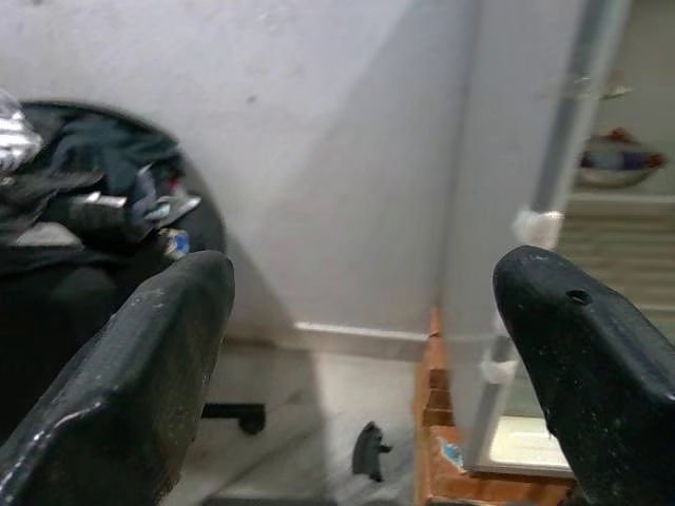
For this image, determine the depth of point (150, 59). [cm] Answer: approx. 83.0 centimeters
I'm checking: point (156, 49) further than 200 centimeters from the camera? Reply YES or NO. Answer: NO
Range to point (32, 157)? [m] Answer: approx. 0.574 meters
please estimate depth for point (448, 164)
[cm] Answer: approx. 86.5 centimeters
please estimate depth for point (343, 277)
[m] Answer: approx. 1.025 meters
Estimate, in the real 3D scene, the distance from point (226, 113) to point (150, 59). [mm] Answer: approx. 172 millimeters
